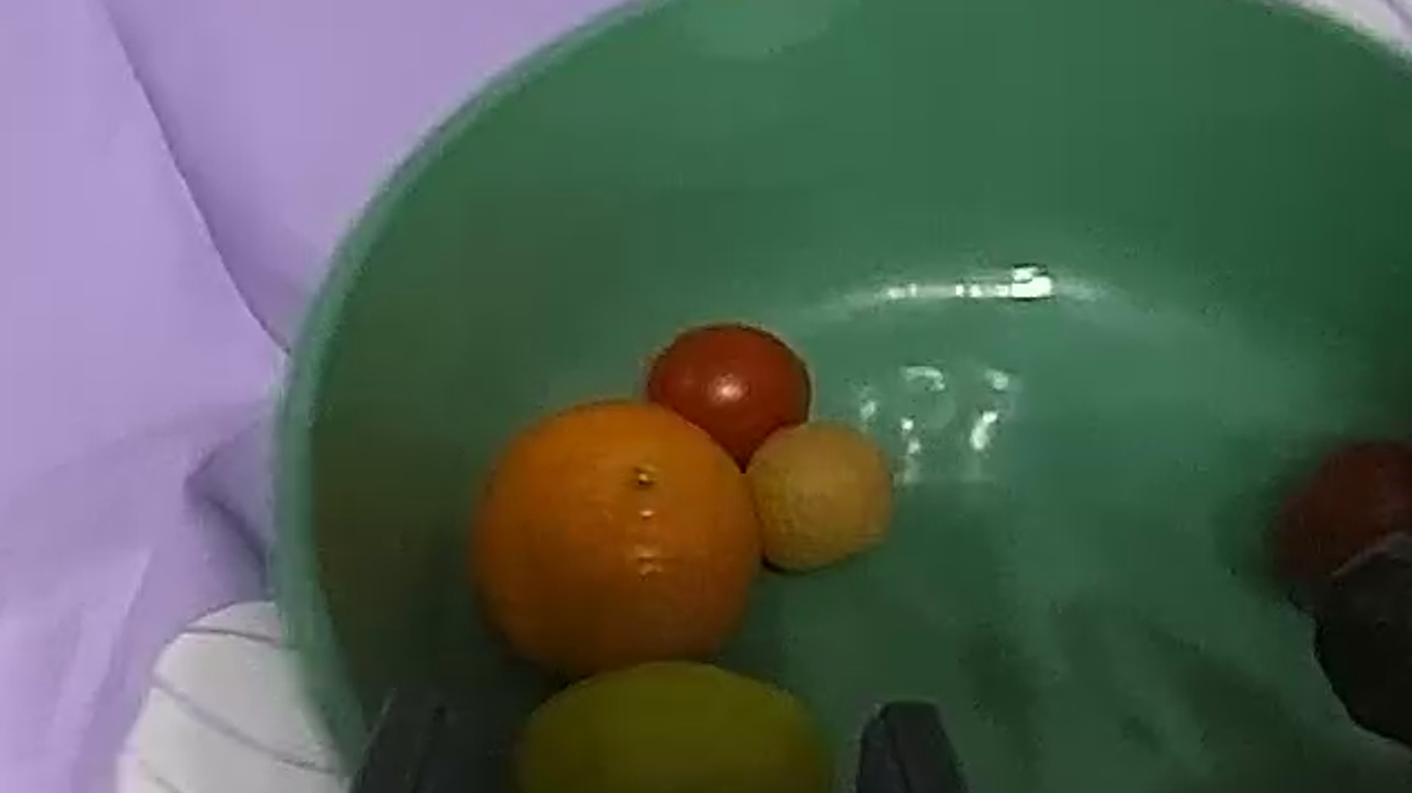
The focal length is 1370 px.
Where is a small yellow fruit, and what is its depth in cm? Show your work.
Position in the image: (821, 494)
Opposite edges: (808, 424), (839, 566)
Span in pixels = sqrt((839 - 808)**2 + (566 - 424)**2) = 145 px
True span ~ 2.5 cm
Depth = focal length * true span / span in pixels = 1370 * 2.5 / 145 = 23.6 cm
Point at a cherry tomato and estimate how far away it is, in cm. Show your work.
Position in the image: (724, 392)
Opposite edges: (673, 341), (793, 426)
Span in pixels = sqrt((793 - 673)**2 + (426 - 341)**2) = 147 px
True span ~ 2.6 cm
Depth = focal length * true span / span in pixels = 1370 * 2.6 / 147 = 24.2 cm
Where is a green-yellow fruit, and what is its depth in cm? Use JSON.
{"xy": [669, 767], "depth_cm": 18.3}
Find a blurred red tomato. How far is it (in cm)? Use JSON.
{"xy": [1357, 501], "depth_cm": 22.0}
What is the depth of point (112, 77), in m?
0.324
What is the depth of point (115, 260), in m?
0.280
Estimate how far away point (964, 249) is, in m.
0.263
